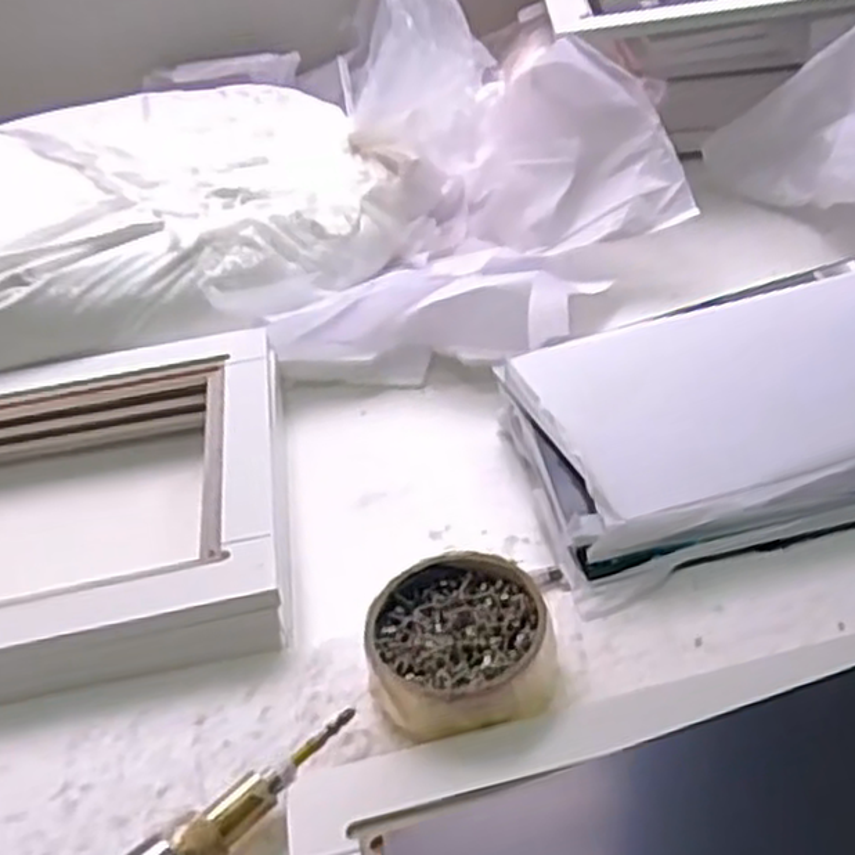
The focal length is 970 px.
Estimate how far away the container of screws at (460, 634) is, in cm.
44.9
